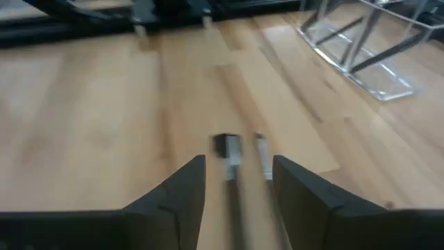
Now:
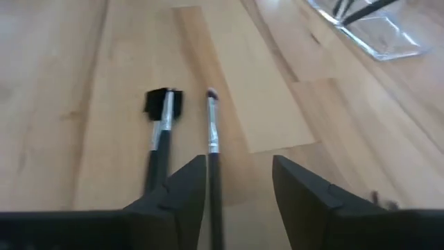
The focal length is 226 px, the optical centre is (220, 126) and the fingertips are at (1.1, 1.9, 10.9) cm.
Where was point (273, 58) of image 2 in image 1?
[299, 104]
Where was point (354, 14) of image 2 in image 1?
[360, 64]
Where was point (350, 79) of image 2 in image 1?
[361, 117]
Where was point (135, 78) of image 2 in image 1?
[199, 125]
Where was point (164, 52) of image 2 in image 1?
[215, 104]
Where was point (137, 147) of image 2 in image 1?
[214, 178]
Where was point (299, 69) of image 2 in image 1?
[320, 112]
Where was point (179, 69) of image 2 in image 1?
[230, 117]
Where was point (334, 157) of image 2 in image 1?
[356, 178]
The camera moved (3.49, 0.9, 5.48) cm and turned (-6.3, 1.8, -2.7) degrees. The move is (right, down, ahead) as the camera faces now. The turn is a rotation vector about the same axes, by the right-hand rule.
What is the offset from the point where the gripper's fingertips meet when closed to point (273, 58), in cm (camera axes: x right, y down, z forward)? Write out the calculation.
Same point in image 1: (299, 104)
Lens distortion: small
Corrected for the turn = (299, 104) rotated by (6.3, -1.8, 2.7) degrees = (294, 83)
Disparity in y = 83 - 58 = 25 px
Pixels from centre = 83 - 126 = -43 px
Depth = (focal length · move down - pixels from centre · move ahead) / disparity = (226 · 0.9 - (-43) · 5.48) / 25 = (203.4 - (-235.64)) / 25 = 439.04 / 25 = 17.6 cm
Right of the camera = (x - centre x) · depth / focal length = (273 - 220) · 17.6 / 226 = 4.1 cm
Down from the camera = (y - centre y) · depth / focal length = (58 - 126) · 17.6 / 226 = -5.3 cm
From the fingertips = (right, down, depth) - fingertips = (4.1, -5.3, 17.6) - (1.1, 1.9, 10.9) = (3.0, -7.2, 6.7) cm
Would closing now pinch that exact spot? no
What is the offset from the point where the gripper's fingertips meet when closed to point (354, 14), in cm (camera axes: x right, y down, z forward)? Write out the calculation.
Same point in image 1: (360, 64)
Lens distortion: small
Corrected for the turn = (360, 64) rotated by (6.3, -1.8, 2.7) degrees = (358, 45)
Disparity in y = 45 - 14 = 31 px
Pixels from centre = 45 - 126 = -81 px
Depth = (focal length · move down - pixels from centre · move ahead) / disparity = (226 · 0.9 - (-81) · 5.48) / 31 = (203.4 - (-443.88)) / 31 = 647.28 / 31 = 20.9 cm
Right of the camera ≈ 12.7 cm
Down from the camera ≈ -10.5 cm
From the fingertips = (right, down, depth) - fingertips = (12.7, -10.5, 20.9) - (1.1, 1.9, 10.9) = (11.6, -12.4, 10.0) cm
Would closing now pinch that exact spot? no
